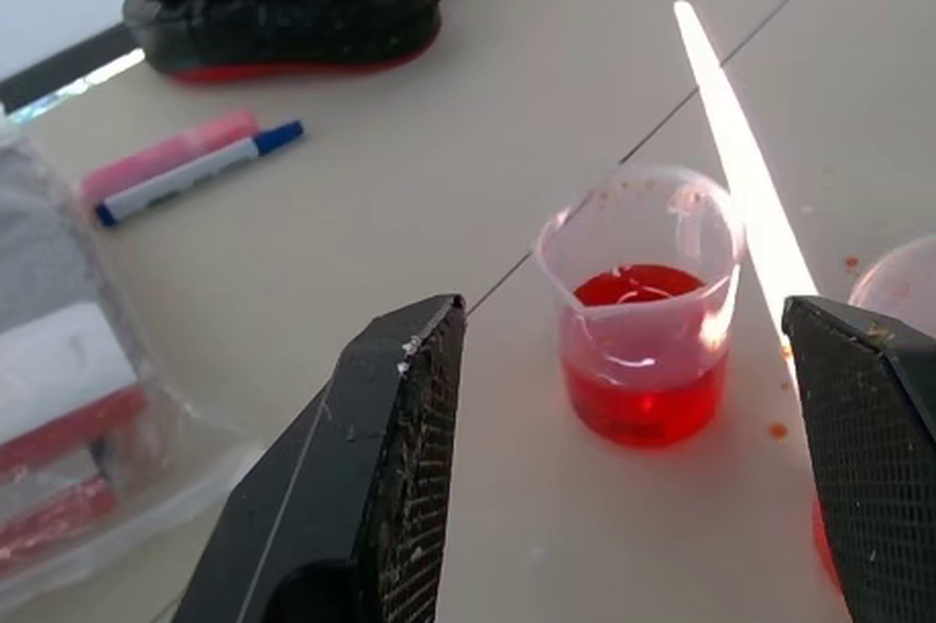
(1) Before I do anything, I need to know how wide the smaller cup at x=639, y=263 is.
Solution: Around 6.7 cm, I'd say.
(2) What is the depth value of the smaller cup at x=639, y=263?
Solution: 32.3 cm or so.
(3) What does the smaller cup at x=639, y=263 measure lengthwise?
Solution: Roughly 10.7 cm at its longest.
